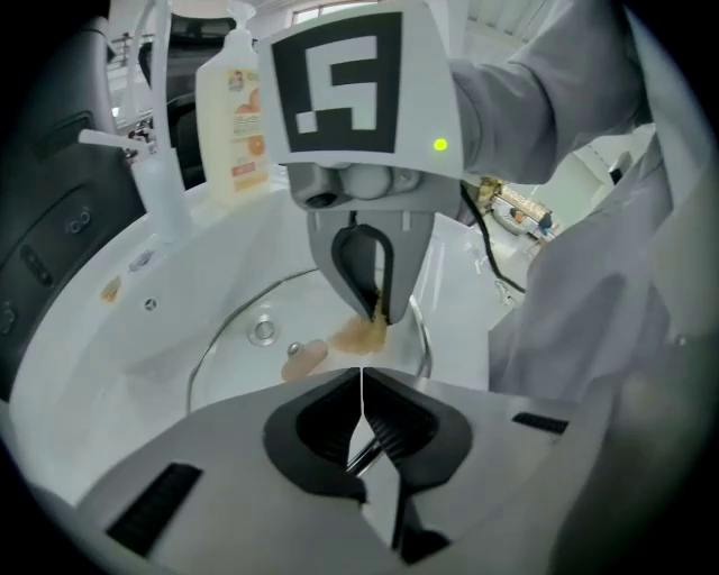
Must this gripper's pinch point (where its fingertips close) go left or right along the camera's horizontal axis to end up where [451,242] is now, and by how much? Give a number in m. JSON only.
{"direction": "right", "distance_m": 0.133}

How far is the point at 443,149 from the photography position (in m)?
0.045

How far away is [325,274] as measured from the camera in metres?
0.145

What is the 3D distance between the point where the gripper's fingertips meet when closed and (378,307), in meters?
0.053

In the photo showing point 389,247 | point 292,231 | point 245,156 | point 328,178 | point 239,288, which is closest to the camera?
point 328,178

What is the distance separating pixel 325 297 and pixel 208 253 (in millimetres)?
209

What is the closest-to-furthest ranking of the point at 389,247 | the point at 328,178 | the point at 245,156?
the point at 328,178
the point at 389,247
the point at 245,156

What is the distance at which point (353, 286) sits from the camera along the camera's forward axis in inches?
5.56

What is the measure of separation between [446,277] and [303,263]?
264mm

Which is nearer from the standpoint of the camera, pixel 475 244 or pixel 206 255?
pixel 206 255

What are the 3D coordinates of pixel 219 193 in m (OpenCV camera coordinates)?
(-0.221, -0.146, 0.200)

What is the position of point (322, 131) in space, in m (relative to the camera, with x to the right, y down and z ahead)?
(-0.015, -0.062, 0.053)

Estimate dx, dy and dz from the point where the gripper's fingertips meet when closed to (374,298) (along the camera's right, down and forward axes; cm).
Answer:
(0.5, -4.3, 4.4)

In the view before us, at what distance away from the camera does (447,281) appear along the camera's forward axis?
0.199 m

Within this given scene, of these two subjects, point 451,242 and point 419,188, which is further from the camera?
point 451,242

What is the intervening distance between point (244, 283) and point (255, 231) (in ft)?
0.310

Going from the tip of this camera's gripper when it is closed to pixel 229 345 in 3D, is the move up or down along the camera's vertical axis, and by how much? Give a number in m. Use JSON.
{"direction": "down", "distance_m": 0.045}

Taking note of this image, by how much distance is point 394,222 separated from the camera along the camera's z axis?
4.00 inches

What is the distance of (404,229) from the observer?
10.1 centimetres

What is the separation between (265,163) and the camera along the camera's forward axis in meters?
0.223

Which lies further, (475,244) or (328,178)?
(475,244)

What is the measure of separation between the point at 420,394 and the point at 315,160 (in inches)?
4.53

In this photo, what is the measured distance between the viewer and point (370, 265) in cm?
15.8

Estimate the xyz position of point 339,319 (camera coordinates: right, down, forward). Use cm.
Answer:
(-3.7, 5.9, 29.6)

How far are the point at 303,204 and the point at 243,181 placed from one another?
22.3cm

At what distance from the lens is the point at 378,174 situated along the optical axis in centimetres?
7.7

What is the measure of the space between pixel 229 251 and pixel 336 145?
0.260 meters
